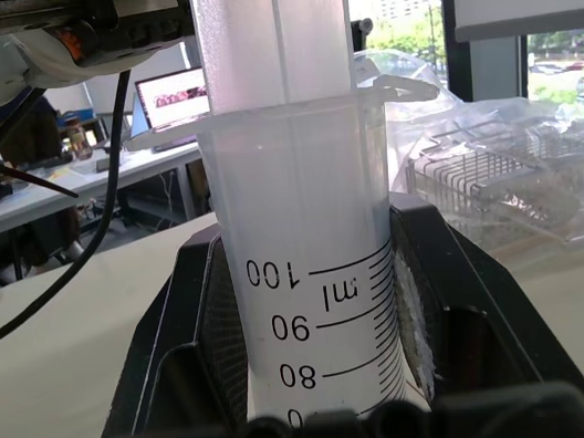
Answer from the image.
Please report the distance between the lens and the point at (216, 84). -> 74 millimeters, roughly.
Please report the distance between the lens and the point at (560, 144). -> 413 millimeters, roughly.
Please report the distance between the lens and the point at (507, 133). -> 441 millimeters, roughly.
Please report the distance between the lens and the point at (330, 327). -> 78 millimeters, roughly.
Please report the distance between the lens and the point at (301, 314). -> 77 millimeters, roughly.
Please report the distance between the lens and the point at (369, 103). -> 73 millimeters, roughly.
